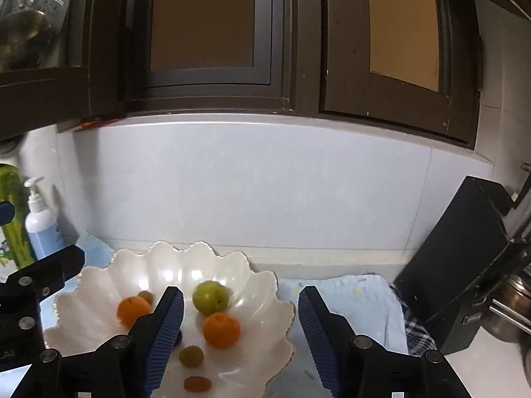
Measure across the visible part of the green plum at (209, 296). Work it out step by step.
Physical size ~ 4.9 cm
Opposite edges: (193, 302), (228, 291)
Apparent size = sqrt((228 - 193)**2 + (302 - 291)**2) = 37 px
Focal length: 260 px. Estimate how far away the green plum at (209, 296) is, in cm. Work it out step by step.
Depth = focal length * physical size / apparent size = 260 * 4.9 / 37 = 34.4 cm
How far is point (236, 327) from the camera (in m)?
0.288
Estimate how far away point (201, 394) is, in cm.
22.6
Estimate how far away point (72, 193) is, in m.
0.372
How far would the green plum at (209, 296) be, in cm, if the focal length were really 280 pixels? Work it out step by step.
Depth = focal length * physical size / apparent size = 280 * 4.9 / 37 = 37.1 cm
